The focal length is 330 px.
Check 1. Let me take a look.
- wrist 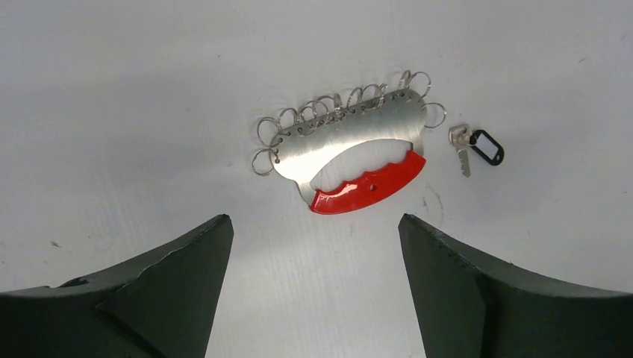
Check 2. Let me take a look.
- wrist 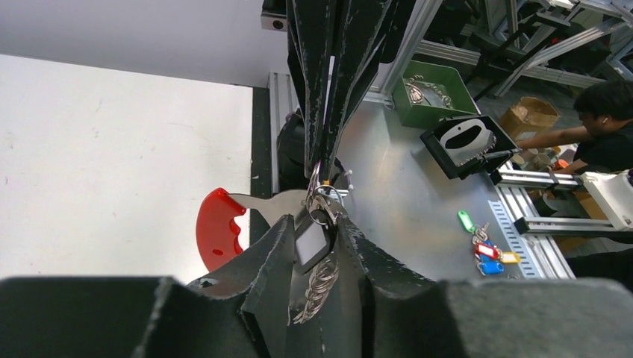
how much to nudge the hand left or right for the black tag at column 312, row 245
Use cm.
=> 0.2 cm left.
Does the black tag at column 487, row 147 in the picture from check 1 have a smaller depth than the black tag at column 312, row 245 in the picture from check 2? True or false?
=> False.
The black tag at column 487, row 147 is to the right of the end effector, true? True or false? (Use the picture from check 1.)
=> True.
